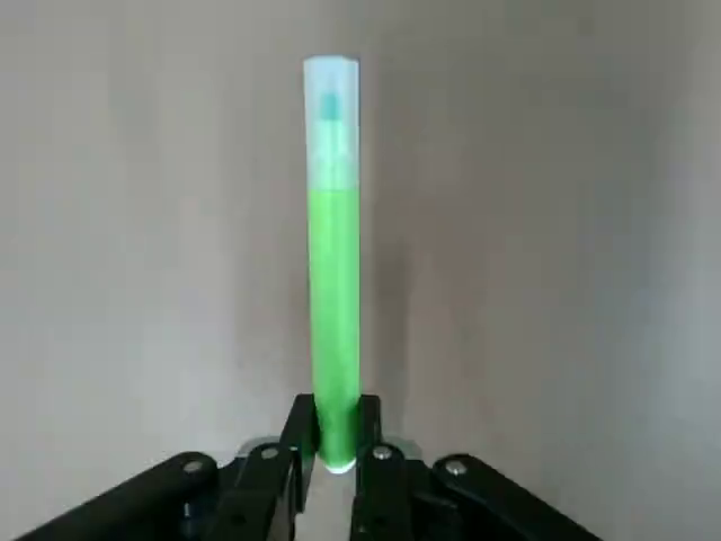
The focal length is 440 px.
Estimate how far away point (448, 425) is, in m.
0.239
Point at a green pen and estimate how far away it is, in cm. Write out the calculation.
Pixel: (335, 259)
Endpoints: (331, 56), (333, 472)
Span in the image = sqrt((333 - 331)**2 + (472 - 56)**2) = 416 px
True span ~ 12.6 cm
Depth = focal length * true span / span in the image = 440 * 12.6 / 416 = 13.3 cm
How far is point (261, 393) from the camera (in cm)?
23.6
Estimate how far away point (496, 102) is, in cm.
21.7
